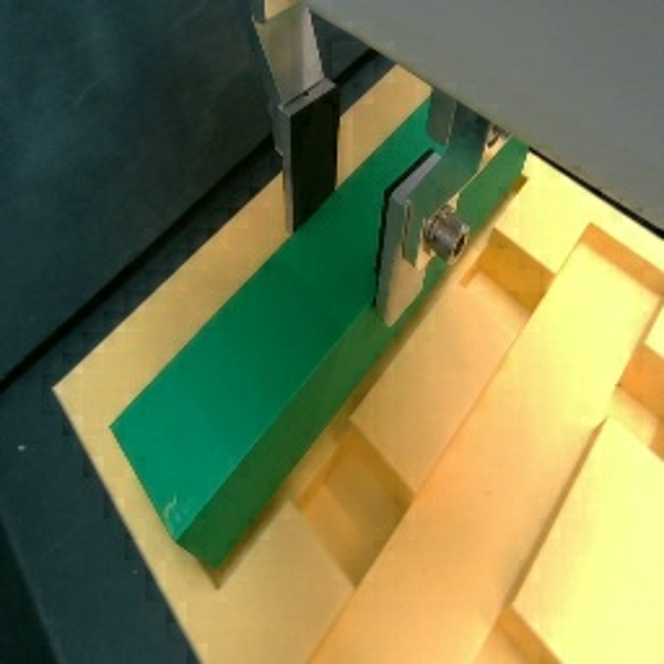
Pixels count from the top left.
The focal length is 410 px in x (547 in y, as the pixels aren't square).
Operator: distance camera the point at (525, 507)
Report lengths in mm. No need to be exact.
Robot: 154 mm
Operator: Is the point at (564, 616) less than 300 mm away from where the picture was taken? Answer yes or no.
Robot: yes
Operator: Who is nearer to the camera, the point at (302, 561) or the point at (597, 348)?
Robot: the point at (302, 561)
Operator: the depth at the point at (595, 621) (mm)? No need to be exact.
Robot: 129 mm
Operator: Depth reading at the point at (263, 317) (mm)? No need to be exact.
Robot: 132 mm
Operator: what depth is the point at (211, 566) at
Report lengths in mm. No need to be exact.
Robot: 138 mm
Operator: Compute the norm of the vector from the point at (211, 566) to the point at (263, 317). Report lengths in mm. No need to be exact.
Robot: 66 mm
